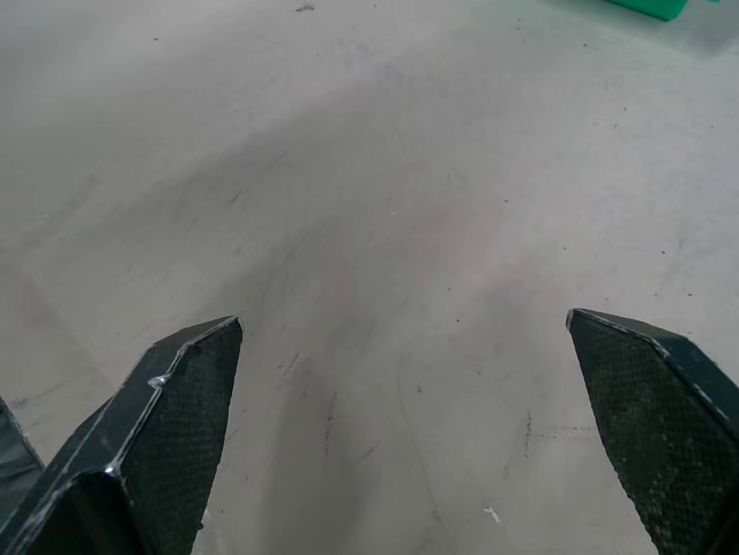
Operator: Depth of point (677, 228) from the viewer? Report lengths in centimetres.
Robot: Roughly 14.3 centimeters
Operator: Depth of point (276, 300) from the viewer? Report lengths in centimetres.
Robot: Roughly 13.2 centimeters
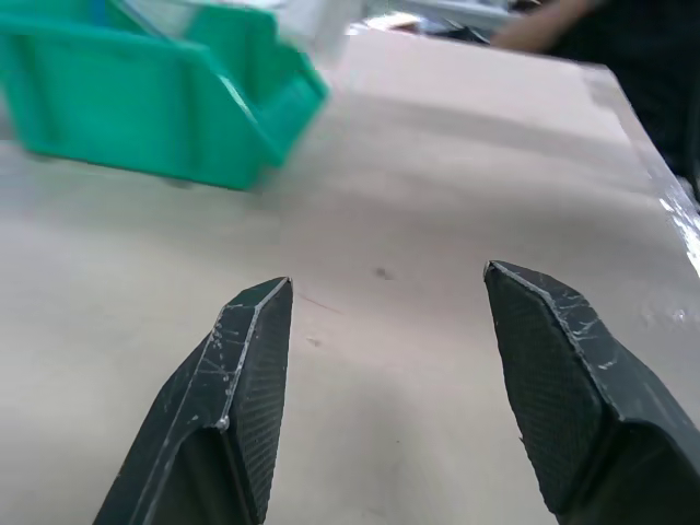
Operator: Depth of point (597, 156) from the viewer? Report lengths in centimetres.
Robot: Roughly 33.5 centimeters
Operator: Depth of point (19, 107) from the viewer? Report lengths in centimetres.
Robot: Roughly 24.2 centimeters
